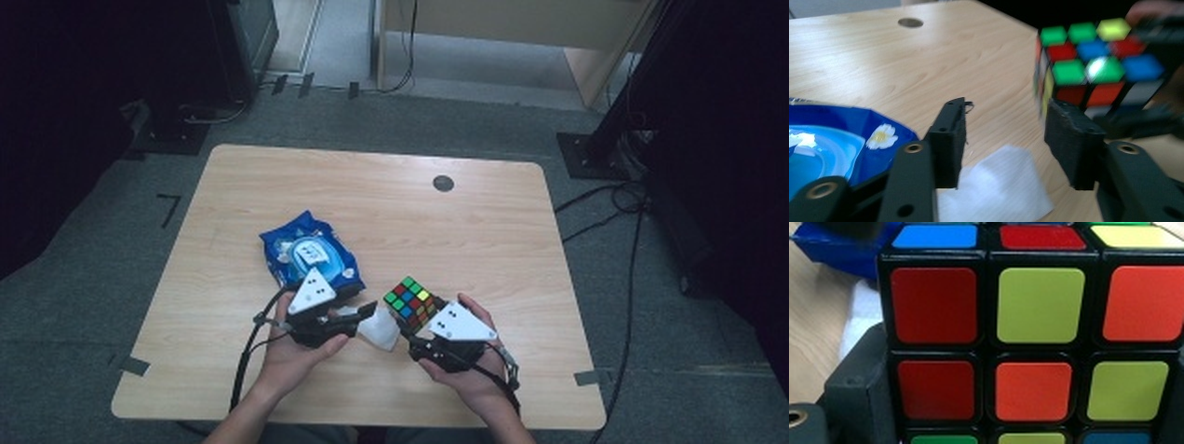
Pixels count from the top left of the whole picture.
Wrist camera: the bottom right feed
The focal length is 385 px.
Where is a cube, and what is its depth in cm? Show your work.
Location: (1031, 339)
Edges: (888, 337), (1183, 337)
Size in pixels = 1183 − 888 = 295 px
Actual size ≈ 5.7 cm
Depth = focal length × actual size / size in pixels = 385 × 5.7 / 295 = 7.4 cm
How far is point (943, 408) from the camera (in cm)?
8.0
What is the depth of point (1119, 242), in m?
0.070
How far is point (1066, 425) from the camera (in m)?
0.083
